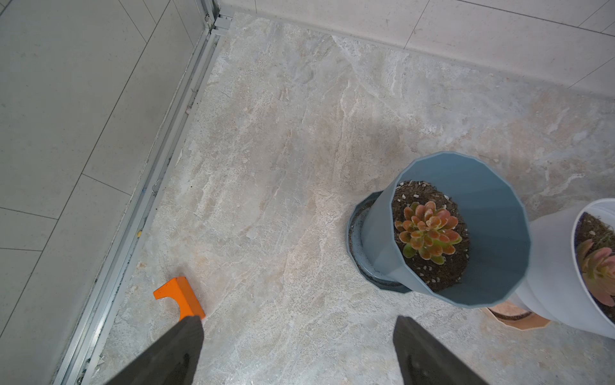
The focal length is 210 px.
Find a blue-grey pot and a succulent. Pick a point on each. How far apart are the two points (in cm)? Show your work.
Blue-grey pot: pixel (490, 206), depth ≈ 23.4 cm
Succulent: pixel (428, 234), depth ≈ 22.9 cm
Gap in the image plane ≈ 7.7 cm
Depth gap = 23.4 − 22.9 = 0.5 cm
Total distance = √(gap in the image plane² + depth gap²) = √(7.7² + 0.5²) = 7.7 cm
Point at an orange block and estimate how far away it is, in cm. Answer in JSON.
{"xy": [176, 289], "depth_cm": 26.1}
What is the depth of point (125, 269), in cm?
31.0
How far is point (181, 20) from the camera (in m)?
0.382
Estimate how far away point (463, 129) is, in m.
0.378
